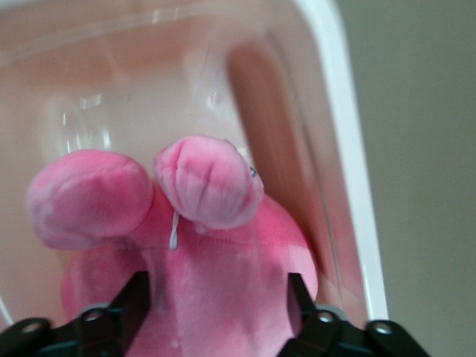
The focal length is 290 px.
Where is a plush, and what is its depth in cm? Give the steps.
Position in the image: (217, 245)
Endpoints: (67, 267), (303, 237)
Span in pixels = sqrt((303 - 67)**2 + (267 - 237)**2) = 238 px
Physical span ~ 14.8 cm
Depth = focal length * physical span / span in pixels = 290 * 14.8 / 238 = 18.0 cm
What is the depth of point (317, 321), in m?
0.107
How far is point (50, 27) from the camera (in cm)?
23.2
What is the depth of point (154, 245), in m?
0.166
